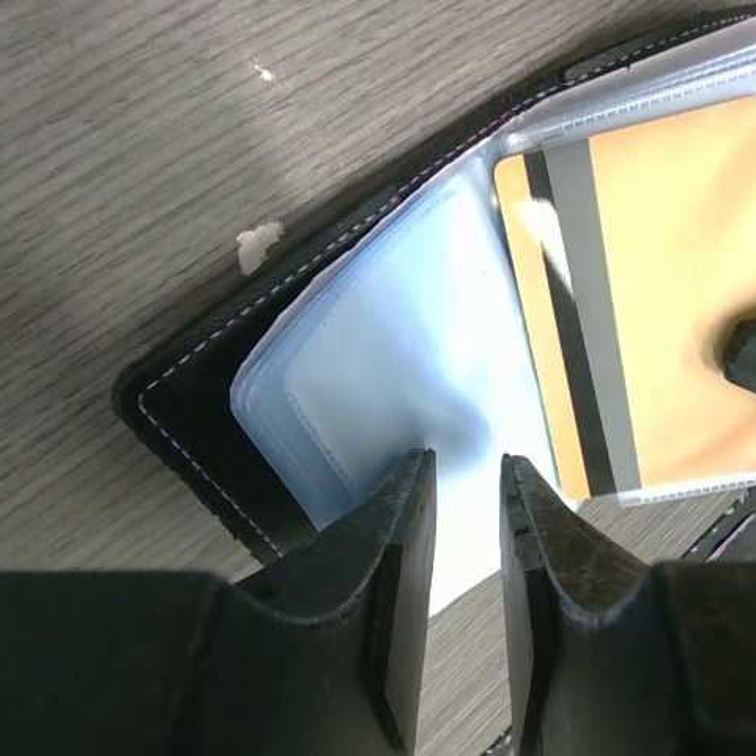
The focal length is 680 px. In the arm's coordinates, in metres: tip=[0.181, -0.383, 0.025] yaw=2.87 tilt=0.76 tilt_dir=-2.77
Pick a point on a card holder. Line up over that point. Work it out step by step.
Card holder: at (170, 394)
Spot straight below the gripper: (452, 456)
Error right in the picture: about -0.054 m
Error up in the picture: about 0.030 m
Picture right, in the arm's axes = (cos(yaw), sin(yaw)) = (cos(2.87), sin(2.87)) = (-0.963, 0.268)
Picture up, in the arm's axes = (-sin(yaw), cos(yaw)) = (-0.268, -0.963)
Move = error right * picture right + error up * picture up = -0.054 * (-0.963, 0.268) + 0.030 * (-0.268, -0.963) = (0.044, -0.043) m
Target = tip + move = (0.181, -0.383) + (0.044, -0.043) = (0.225, -0.426) m
Length of the move = sqrt(0.044^2 + (-0.043)^2) = 0.062 m
Lined up before moving (within 0.02 m)? 0.062 >= 0.02, so no
